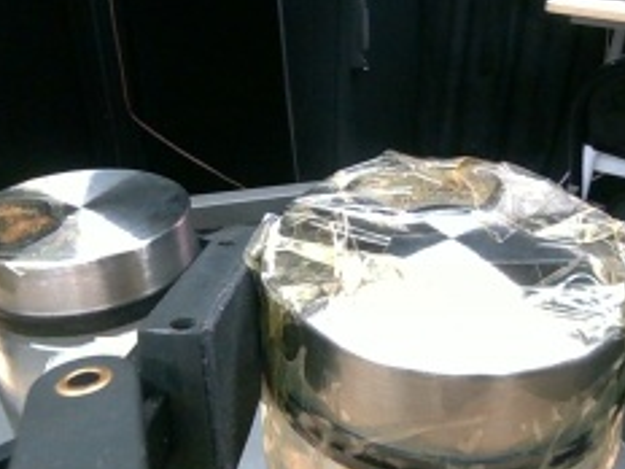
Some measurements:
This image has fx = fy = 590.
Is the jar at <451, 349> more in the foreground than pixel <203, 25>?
Yes.
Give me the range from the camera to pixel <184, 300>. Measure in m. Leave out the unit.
0.079
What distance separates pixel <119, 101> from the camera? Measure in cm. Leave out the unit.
134.2
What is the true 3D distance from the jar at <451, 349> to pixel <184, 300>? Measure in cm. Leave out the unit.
3.5
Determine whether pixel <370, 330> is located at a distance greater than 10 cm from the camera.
No.
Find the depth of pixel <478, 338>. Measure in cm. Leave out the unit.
6.7
